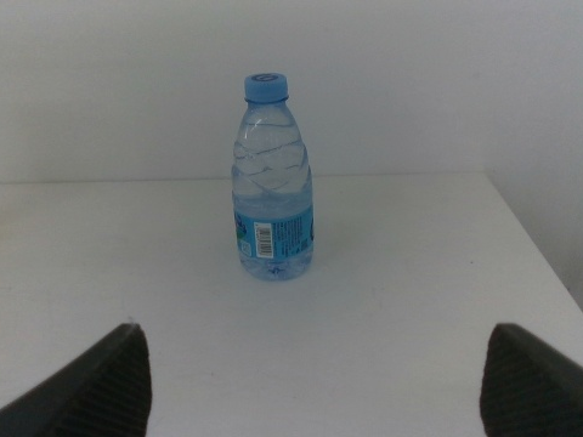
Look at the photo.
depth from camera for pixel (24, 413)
0.080 m
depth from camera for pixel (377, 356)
0.386 m
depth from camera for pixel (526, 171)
0.665 m
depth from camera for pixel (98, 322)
0.422 m
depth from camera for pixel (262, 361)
0.383 m
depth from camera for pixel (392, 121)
0.633 m
